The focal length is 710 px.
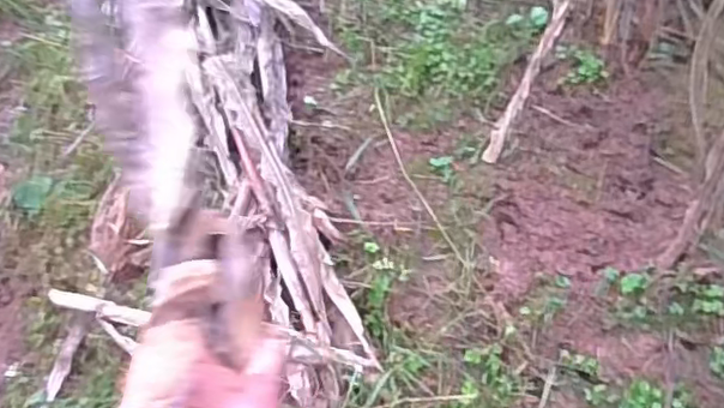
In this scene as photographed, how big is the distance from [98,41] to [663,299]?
3.332 ft

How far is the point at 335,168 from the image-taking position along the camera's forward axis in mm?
1463

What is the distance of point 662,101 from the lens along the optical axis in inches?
54.61

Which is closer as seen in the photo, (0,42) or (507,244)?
(507,244)

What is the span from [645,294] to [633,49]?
0.512 m

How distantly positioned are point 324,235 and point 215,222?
841 millimetres

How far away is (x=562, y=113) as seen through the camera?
4.621 feet

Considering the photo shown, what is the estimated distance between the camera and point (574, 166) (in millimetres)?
1345

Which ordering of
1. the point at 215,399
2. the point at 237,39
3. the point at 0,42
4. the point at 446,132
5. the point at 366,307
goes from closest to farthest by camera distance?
the point at 215,399 < the point at 366,307 < the point at 446,132 < the point at 237,39 < the point at 0,42

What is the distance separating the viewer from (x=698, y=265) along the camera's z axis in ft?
3.916

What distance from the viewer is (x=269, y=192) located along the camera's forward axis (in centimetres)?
137.4

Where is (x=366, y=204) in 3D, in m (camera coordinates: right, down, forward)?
(0.009, 0.001, 1.405)

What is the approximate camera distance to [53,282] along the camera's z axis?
159.3cm

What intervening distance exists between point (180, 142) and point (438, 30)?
1168mm

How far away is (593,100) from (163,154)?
111.1 centimetres

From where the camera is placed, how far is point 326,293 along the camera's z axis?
125.3cm

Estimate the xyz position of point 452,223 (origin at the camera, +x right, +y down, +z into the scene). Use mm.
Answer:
(169, 37, 1315)

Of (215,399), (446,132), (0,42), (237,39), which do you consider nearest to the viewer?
(215,399)

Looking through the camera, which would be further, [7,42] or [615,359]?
[7,42]

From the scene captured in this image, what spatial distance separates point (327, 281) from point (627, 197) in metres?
0.576

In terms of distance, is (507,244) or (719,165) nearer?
(719,165)

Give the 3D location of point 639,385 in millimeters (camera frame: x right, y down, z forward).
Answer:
(444, 291, 1117)

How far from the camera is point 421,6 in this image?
5.256 ft
